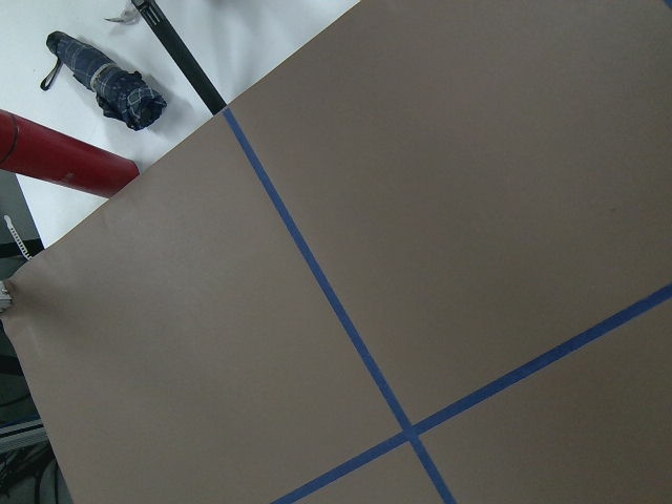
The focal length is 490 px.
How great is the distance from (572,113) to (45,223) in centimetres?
74.0

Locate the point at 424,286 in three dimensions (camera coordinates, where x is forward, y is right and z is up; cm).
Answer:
(46.7, 8.4, -3.0)

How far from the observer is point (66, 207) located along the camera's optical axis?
745 millimetres

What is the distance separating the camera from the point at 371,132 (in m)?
0.501

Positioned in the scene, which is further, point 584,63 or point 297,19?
point 297,19

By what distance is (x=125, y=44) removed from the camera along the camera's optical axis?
739 millimetres

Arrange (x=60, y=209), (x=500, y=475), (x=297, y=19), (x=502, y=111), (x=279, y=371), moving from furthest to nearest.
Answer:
1. (x=60, y=209)
2. (x=297, y=19)
3. (x=279, y=371)
4. (x=502, y=111)
5. (x=500, y=475)

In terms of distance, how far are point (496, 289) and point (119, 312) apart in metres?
0.426

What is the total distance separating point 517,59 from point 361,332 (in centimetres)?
30.0

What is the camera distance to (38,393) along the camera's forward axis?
606 millimetres

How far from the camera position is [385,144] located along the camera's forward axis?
0.495m

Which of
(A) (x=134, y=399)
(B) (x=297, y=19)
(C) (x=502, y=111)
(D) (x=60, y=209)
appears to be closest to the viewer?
(C) (x=502, y=111)

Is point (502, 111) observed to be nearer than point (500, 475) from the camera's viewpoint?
No

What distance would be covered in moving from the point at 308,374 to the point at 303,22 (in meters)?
0.452

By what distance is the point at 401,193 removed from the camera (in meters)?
0.484

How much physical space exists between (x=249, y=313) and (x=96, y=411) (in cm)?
23.1

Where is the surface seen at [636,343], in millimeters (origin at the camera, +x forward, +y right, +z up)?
(407, 251, -74)

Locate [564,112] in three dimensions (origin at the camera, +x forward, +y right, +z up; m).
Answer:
(0.444, 0.207, 0.129)

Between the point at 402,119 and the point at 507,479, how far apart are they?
1.147 feet

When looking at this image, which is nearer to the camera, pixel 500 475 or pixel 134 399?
pixel 500 475

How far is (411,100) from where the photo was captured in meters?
0.491

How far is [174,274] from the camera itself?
0.560m

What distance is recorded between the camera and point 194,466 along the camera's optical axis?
1.724ft
